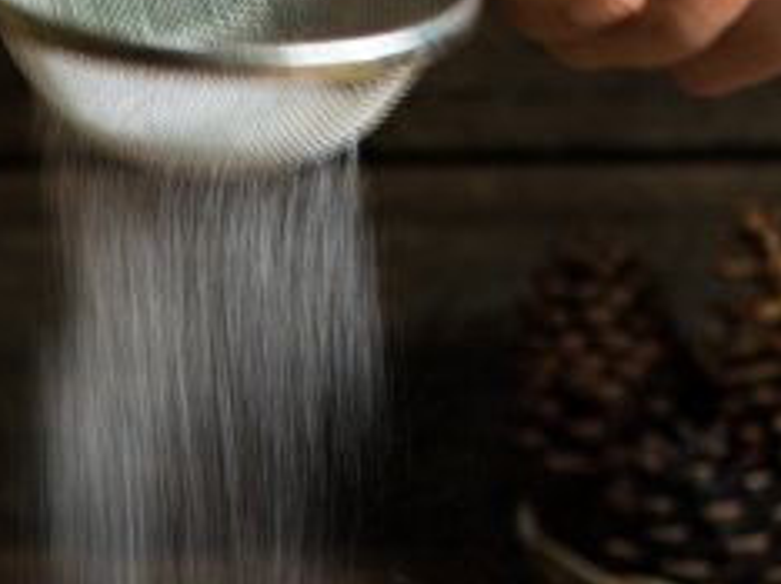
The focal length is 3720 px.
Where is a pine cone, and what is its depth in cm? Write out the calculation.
Pixel: (589, 368)
Edge pixels: (555, 508), (619, 248)
Span in the image = √((619 - 555)² + (508 - 248)²) = 268 px
True span ≈ 7.7 cm
Distance = focal length · true span / span in the image = 3720 · 7.7 / 268 = 106.9 cm
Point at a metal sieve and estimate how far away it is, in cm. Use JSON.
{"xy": [208, 8], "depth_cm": 89.7}
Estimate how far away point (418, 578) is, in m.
1.123
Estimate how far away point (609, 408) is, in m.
1.065
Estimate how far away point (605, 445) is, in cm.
106.5
